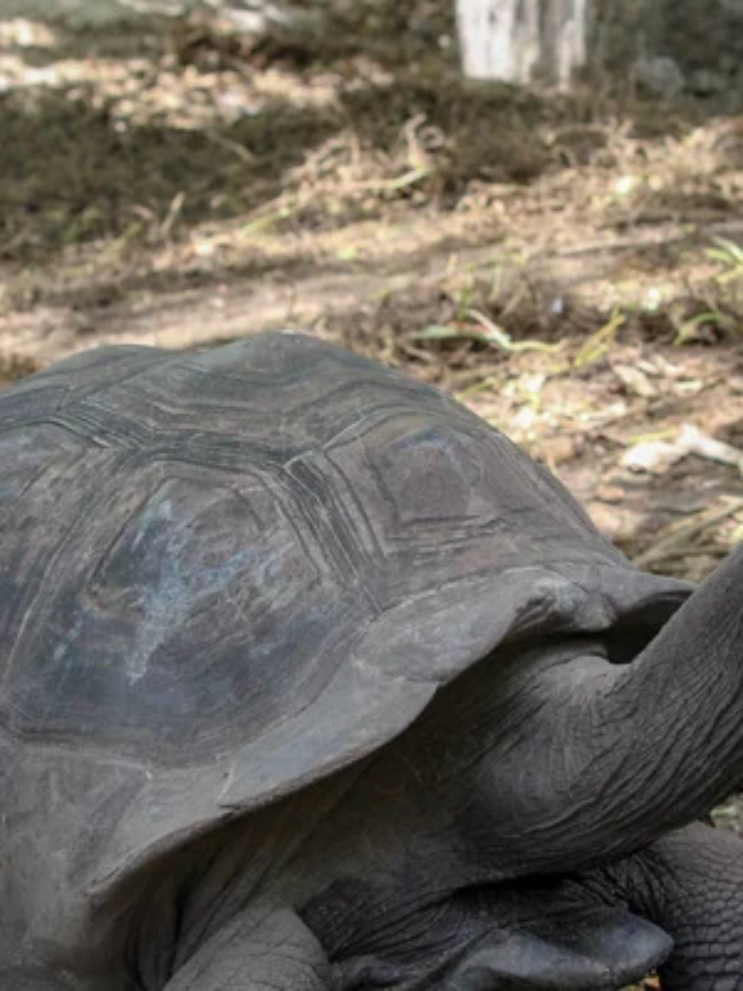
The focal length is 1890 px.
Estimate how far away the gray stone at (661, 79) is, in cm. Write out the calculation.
Opposite edges: (632, 76), (684, 76)
True size ≈ 21.3 cm
Apparent size = 684 - 632 = 52 px
Depth = focal length × true size / apparent size = 1890 × 21.3 / 52 = 774.2 cm
